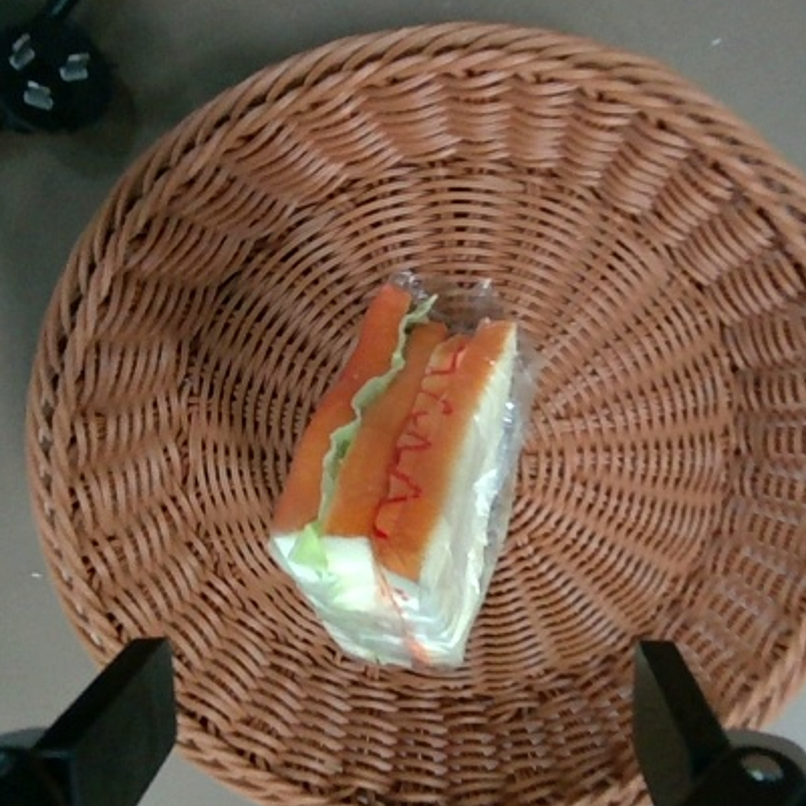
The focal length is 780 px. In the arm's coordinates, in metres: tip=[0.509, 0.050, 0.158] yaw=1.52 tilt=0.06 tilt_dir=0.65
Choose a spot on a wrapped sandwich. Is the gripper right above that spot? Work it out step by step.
Wrapped sandwich: pixel (404, 474)
Spot straight below the gripper: (414, 595)
Error right in the image ≈ -0.002 m
Error up in the image ≈ 0.024 m
Image right, in the arm's axes = (cos(yaw), sin(yaw)) = (cos(1.52), sin(1.52)) = (0.051, 0.999)
Image up, in the arm's axes = (-sin(yaw), cos(yaw)) = (-0.999, 0.051)
Move = error right × image right + error up × image up = -0.002 × (0.051, 0.999) + 0.024 × (-0.999, 0.051) = (-0.024, -0.001) m
Target = tip + move = (0.509, 0.050) + (-0.024, -0.001) = (0.485, 0.049) m
Distance to move = √((-0.024)² + (-0.001)²) = 0.024 m
Lined up (within 0.02 m)? 0.024 ≥ 0.02, so no
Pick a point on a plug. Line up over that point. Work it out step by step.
Plug: pixel (11, 71)
Spot straight below the gripper: (414, 595)
Error right in the image ≈ -0.130 m
Error up in the image ≈ 0.140 m
Image right, in the arm's axes = (cos(yaw), sin(yaw)) = (cos(1.52), sin(1.52)) = (0.051, 0.999)
Image up, in the arm's axes = (-sin(yaw), cos(yaw)) = (-0.999, 0.051)
Move = error right × image right + error up × image up = -0.130 × (0.051, 0.999) + 0.140 × (-0.999, 0.051) = (-0.146, -0.123) m
Target = tip + move = (0.509, 0.050) + (-0.146, -0.123) = (0.363, -0.073) m
Distance to move = √((-0.146)² + (-0.123)²) = 0.191 m
Lined up already (within 0.02 m)? 0.191 ≥ 0.02, so no
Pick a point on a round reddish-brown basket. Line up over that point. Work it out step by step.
Round reddish-brown basket: pixel (686, 273)
Spot straight below the gripper: (414, 595)
Error right in the image ≈ 0.101 m
Error up in the image ≈ 0.071 m
Image right, in the arm's axes = (cos(yaw), sin(yaw)) = (cos(1.52), sin(1.52)) = (0.051, 0.999)
Image up, in the arm's axes = (-sin(yaw), cos(yaw)) = (-0.999, 0.051)
Move = error right × image right + error up × image up = 0.101 × (0.051, 0.999) + 0.071 × (-0.999, 0.051) = (-0.066, 0.105) m
Target = tip + move = (0.509, 0.050) + (-0.066, 0.105) = (0.443, 0.155) m
Distance to move = √((-0.066)² + 0.105²) = 0.124 m
Lined up already (within 0.02 m)? 0.124 ≥ 0.02, so no
